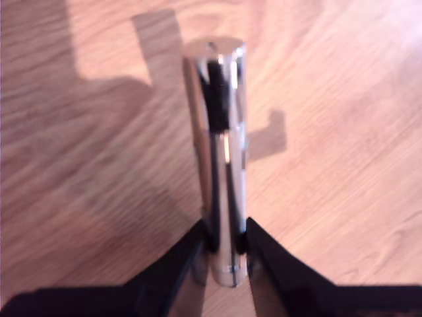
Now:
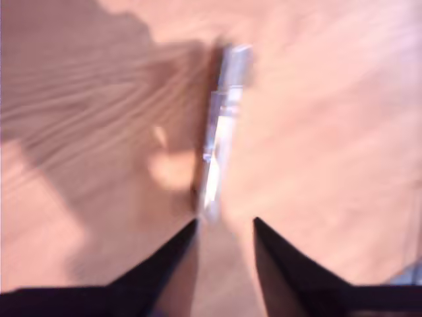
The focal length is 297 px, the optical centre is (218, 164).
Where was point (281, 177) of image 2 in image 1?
[315, 208]
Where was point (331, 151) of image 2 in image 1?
[375, 164]
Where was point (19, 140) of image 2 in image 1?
out of view
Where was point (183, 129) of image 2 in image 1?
[176, 169]
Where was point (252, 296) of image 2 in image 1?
out of view
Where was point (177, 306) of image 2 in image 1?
on the gripper
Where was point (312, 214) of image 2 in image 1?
[358, 247]
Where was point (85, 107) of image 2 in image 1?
[23, 164]
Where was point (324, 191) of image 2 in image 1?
[370, 215]
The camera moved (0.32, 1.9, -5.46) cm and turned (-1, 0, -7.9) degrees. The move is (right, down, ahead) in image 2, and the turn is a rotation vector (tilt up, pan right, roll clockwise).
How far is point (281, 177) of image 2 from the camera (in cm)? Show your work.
Same point in image 1: (315, 208)
Lens distortion: small
With the camera's turn undone = (315, 208) rotated by (1, 0, 7.9) degrees = (308, 216)
Disparity in y = 216 - 177 = 39 px
Pixels from centre = 216 - 164 = 52 px
Depth = (focal length × move down - pixels from centre × move ahead) / disparity = (297 × 1.9 - 52 × (-5.46)) / 39 = (564.3 - (-283.92)) / 39 = 848.22 / 39 = 21.7 cm
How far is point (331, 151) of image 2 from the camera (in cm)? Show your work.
Same point in image 1: (375, 164)
Lens distortion: small
With the camera's turn undone = (375, 164) rotated by (1, 0, 7.9) degrees = (374, 180)
Disparity in x = 374 - 331 = 43 px
Pixels from centre = 374 - 218 = 156 px
Depth = (focal length × move right - pixels from centre × move ahead) / disparity = (297 × 0.32 - 156 × (-5.46)) / 43 = (95.04 - (-851.76)) / 43 = 946.8 / 43 = 22.0 cm
